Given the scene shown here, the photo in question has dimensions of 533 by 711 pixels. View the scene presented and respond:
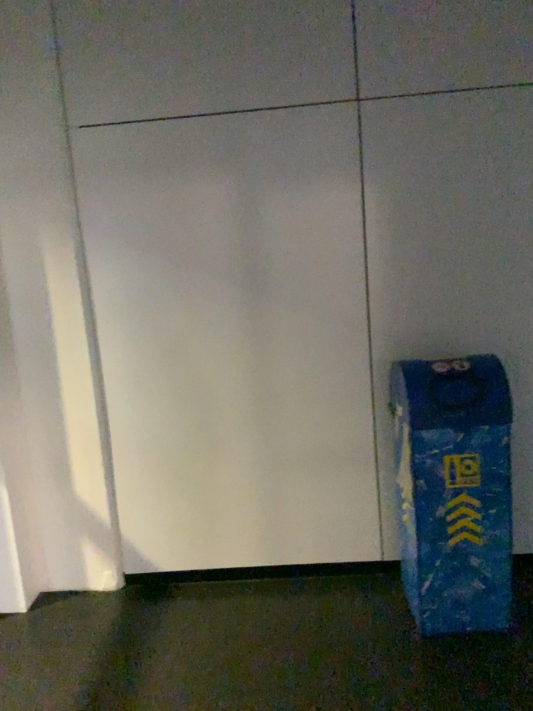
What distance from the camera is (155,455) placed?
277cm

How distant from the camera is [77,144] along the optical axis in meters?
2.56

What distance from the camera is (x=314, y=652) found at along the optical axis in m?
2.28

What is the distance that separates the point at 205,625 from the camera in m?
2.51

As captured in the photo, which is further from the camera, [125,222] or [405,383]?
[125,222]

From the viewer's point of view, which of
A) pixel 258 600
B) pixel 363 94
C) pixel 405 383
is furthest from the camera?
pixel 258 600

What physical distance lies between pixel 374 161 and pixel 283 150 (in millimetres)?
394

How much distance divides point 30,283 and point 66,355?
1.18 ft

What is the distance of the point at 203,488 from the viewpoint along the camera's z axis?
2.79 m

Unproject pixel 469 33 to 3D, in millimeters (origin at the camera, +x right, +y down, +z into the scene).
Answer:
(842, -1297, 2434)

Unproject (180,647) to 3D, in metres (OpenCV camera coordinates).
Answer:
(-0.34, 1.20, 2.36)

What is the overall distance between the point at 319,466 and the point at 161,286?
1104 millimetres

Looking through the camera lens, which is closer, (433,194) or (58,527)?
(433,194)

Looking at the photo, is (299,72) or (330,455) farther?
(330,455)

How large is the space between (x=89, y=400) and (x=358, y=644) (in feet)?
5.09

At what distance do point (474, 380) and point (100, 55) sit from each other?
2037 millimetres

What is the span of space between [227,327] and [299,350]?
0.34 metres

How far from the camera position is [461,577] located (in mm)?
2287

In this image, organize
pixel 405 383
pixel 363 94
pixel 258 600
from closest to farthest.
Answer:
pixel 405 383 < pixel 363 94 < pixel 258 600

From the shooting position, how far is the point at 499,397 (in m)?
2.19

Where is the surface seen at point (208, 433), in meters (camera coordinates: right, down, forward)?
(-0.27, 0.40, 2.75)

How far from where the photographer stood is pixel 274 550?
2820 millimetres

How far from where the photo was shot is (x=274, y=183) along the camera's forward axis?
8.38 feet
